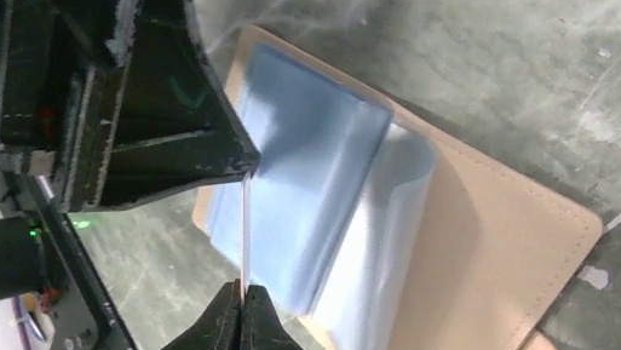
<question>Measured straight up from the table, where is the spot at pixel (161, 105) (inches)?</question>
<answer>2.6 in</answer>
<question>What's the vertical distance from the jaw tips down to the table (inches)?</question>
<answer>2.9 in</answer>
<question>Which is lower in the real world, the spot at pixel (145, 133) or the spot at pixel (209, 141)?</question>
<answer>the spot at pixel (209, 141)</answer>
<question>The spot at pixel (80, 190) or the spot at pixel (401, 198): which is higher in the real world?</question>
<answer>the spot at pixel (80, 190)</answer>
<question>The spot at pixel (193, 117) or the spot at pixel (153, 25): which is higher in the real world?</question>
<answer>the spot at pixel (153, 25)</answer>
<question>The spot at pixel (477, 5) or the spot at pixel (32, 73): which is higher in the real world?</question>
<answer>the spot at pixel (32, 73)</answer>
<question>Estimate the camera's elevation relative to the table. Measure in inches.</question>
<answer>6.6 in</answer>
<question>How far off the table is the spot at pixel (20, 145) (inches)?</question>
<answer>4.3 in</answer>
